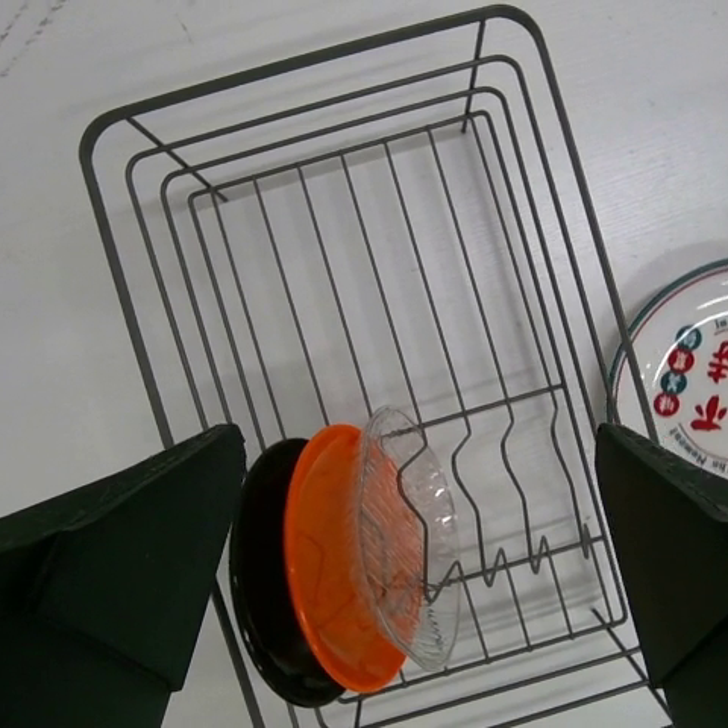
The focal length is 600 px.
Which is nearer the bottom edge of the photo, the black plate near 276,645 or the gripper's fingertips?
The black plate near 276,645 is nearer the bottom of the photo than the gripper's fingertips.

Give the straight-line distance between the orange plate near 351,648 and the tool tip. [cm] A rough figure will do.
About 21 centimetres from the orange plate near 351,648.

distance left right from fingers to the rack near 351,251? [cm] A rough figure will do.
5 centimetres left, approximately.

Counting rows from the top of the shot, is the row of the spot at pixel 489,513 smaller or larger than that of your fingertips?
The row number is larger for the spot at pixel 489,513.

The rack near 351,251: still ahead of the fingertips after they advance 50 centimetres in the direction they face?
No.

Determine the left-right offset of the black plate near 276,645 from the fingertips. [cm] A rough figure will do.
I'd say 7 centimetres left.

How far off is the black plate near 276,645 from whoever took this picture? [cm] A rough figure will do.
Depth: 29 centimetres.

